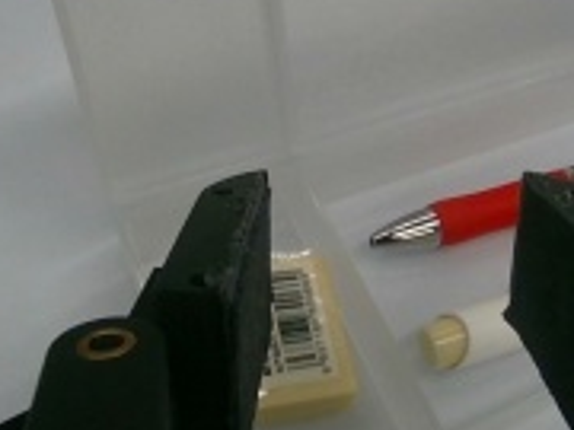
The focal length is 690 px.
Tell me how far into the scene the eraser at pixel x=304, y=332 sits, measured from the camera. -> about 14.3 centimeters
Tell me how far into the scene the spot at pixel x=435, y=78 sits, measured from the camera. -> about 17.2 centimeters
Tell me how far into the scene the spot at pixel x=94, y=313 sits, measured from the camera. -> about 15.9 centimeters
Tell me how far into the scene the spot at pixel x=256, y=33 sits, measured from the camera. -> about 14.5 centimeters
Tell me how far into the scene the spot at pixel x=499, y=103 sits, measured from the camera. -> about 18.4 centimeters
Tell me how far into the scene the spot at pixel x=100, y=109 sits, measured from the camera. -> about 14.2 centimeters
